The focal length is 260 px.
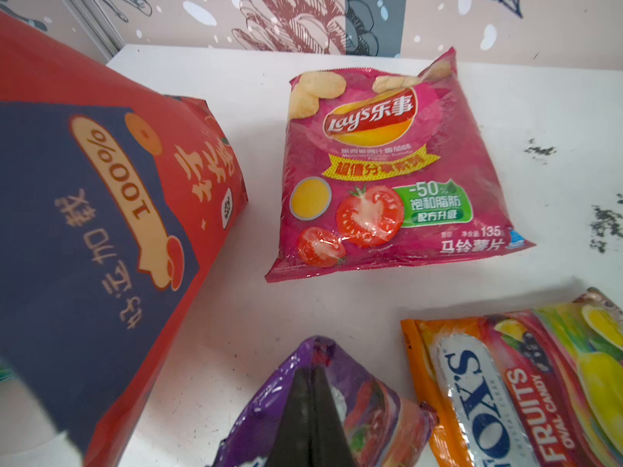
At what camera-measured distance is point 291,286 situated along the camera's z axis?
263 mm

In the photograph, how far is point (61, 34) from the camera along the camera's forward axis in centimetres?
52.4

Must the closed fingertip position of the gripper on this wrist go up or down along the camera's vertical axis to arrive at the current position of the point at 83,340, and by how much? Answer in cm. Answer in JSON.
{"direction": "up", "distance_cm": 2.1}

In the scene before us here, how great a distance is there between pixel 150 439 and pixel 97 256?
0.728 feet

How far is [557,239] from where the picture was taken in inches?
9.48

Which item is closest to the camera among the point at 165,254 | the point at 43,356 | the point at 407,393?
the point at 43,356

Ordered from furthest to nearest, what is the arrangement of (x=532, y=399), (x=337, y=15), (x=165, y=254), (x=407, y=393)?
(x=337, y=15) → (x=407, y=393) → (x=532, y=399) → (x=165, y=254)

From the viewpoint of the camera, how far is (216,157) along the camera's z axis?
186 millimetres

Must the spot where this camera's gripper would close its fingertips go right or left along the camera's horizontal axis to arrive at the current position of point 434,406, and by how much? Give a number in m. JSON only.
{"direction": "right", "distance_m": 0.089}

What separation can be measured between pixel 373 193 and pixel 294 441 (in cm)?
18.1

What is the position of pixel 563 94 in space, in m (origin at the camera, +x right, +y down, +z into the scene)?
(0.300, -0.156, 0.313)

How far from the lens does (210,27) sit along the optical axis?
1.605ft

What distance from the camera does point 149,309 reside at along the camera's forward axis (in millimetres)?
101

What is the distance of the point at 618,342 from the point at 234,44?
627 millimetres

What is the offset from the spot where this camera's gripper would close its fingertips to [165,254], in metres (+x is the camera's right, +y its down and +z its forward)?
(-0.061, -0.041, 0.018)

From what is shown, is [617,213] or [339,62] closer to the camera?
[617,213]

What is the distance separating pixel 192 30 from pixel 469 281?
2.038ft

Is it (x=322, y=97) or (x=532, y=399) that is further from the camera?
(x=322, y=97)

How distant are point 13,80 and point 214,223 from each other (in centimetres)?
10.5

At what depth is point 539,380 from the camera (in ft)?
0.56

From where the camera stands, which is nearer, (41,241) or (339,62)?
(41,241)

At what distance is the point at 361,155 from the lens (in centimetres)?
23.9

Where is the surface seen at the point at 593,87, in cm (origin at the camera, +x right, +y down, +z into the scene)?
(33.3, -16.2, 31.0)

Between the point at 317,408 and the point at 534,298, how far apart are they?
0.24m

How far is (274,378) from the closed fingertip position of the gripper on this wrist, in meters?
0.02

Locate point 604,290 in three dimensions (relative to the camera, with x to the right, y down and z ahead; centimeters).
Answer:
(24.0, 4.4, 21.7)

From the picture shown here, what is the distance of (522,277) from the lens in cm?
23.1
